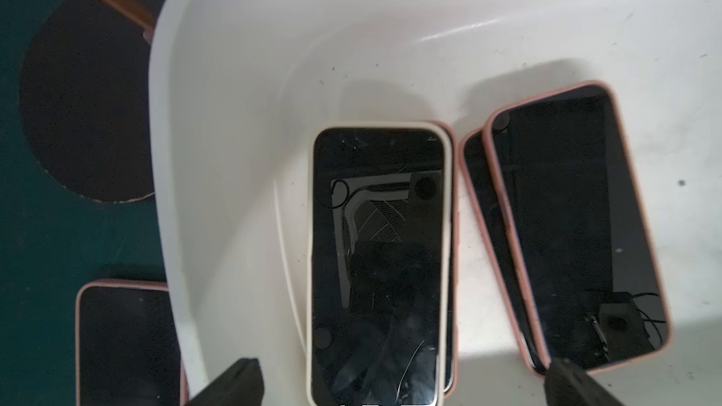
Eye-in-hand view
Prompt: What's the actual width across the pink phone at (x=554, y=141), in cm? Digits only.
Response: 7.1

Prompt: What depth would a depth sensor at the camera report for the pink-cased phone at (x=533, y=319), in cm? Digits only.
Response: 16.7

Prompt: What size is the pink phone at (x=554, y=141) along its longest edge, in cm? Digits only.
Response: 14.1

